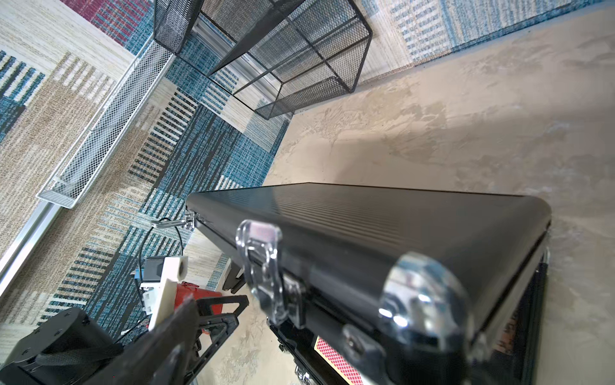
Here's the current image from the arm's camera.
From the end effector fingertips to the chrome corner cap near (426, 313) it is two inches.
